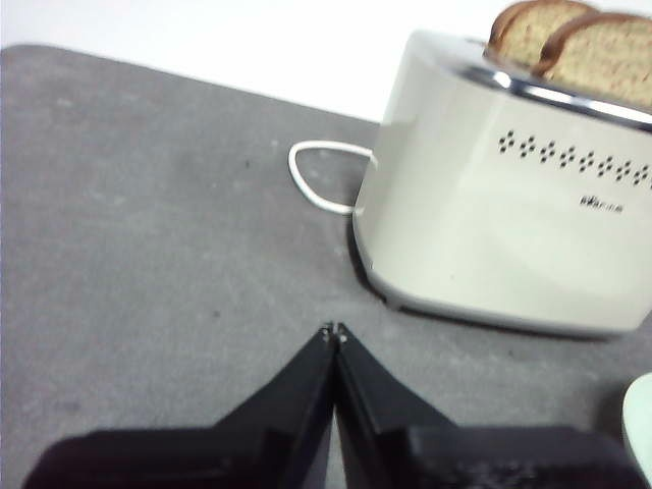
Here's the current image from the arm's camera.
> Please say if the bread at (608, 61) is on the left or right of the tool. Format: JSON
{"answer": "right"}
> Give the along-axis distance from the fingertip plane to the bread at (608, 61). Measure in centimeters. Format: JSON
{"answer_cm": 19.0}
